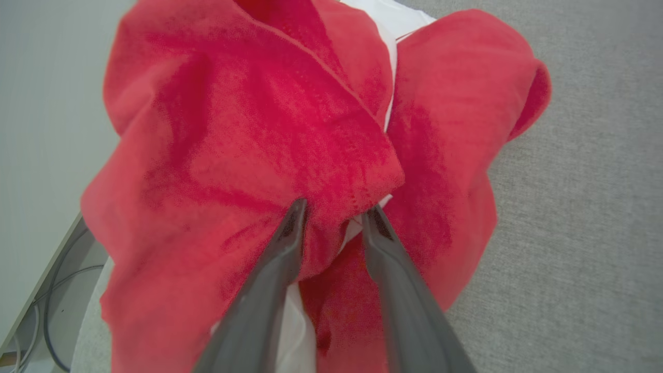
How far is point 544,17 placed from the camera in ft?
0.50

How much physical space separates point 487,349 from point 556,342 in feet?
0.09

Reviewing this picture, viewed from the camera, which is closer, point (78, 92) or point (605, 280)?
point (605, 280)

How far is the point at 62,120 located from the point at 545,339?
64.8 centimetres

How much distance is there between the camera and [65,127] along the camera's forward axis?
16.08 inches

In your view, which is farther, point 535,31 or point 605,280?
point 535,31

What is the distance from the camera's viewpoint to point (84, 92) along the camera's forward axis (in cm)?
42.8

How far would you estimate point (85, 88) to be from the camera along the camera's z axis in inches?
16.95

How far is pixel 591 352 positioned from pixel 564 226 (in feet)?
0.16

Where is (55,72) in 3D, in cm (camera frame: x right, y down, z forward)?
(-48.8, -18.8, 42.4)

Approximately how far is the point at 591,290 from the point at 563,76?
10.8 centimetres

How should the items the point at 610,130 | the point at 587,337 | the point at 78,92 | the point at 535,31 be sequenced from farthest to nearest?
1. the point at 78,92
2. the point at 535,31
3. the point at 610,130
4. the point at 587,337

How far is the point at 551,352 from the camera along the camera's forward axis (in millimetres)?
92

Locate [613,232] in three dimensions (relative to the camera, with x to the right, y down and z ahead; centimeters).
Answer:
(11.8, 2.3, 10.0)

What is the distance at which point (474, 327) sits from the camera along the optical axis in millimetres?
100

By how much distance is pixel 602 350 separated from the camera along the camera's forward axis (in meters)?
0.09

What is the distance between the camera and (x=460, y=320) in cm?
10.2

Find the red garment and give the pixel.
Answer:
(233, 130)
